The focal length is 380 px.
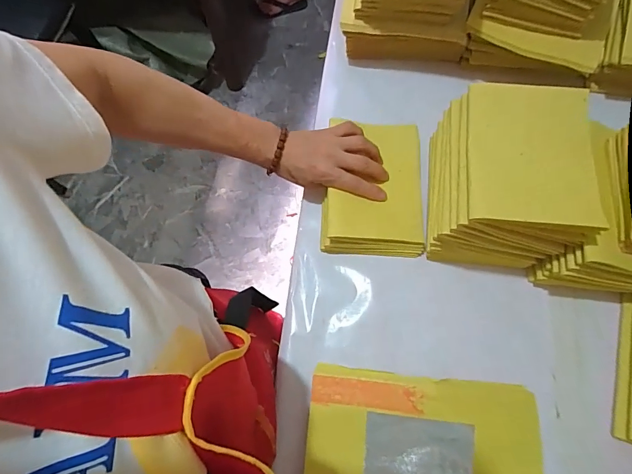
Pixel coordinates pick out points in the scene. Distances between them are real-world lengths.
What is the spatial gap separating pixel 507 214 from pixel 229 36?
1.859m

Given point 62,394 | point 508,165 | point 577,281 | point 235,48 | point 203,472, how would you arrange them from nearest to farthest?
point 62,394 < point 203,472 < point 508,165 < point 577,281 < point 235,48

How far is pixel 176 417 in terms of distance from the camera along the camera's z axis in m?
0.174

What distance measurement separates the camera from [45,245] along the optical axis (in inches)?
6.38

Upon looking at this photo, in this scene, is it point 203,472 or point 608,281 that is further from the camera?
point 608,281

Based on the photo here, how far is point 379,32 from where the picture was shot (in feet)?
1.604

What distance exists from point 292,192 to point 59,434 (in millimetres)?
1346

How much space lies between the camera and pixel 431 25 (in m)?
0.483

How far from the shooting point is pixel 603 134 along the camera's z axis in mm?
395

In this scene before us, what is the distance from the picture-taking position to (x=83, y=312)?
15.9cm

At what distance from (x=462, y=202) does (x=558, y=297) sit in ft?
0.610

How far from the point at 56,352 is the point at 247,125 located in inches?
12.58

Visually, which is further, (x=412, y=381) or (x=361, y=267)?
(x=361, y=267)

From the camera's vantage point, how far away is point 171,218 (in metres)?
1.454

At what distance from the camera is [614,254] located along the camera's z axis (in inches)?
13.89

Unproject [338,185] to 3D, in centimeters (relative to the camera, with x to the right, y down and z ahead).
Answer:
(2.6, -5.9, 43.5)

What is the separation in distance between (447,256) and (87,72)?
39.7 cm

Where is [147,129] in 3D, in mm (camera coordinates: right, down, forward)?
(-163, -104, 368)

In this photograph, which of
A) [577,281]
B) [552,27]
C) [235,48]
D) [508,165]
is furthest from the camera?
[235,48]

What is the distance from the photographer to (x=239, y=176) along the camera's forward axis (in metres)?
1.502

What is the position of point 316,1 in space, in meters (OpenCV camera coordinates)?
(0.003, -1.141, 1.839)

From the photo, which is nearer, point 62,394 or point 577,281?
point 62,394

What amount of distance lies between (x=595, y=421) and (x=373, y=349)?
0.239 metres
